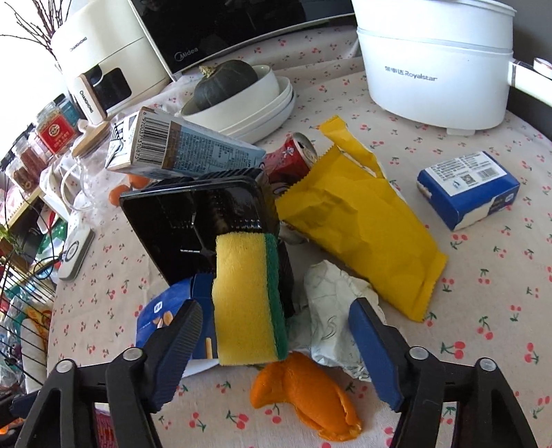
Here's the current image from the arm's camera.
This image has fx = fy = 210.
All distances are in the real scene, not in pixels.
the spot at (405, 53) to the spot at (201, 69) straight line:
28.0 cm
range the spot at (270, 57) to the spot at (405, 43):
25.9 cm
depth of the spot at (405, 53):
18.7 cm
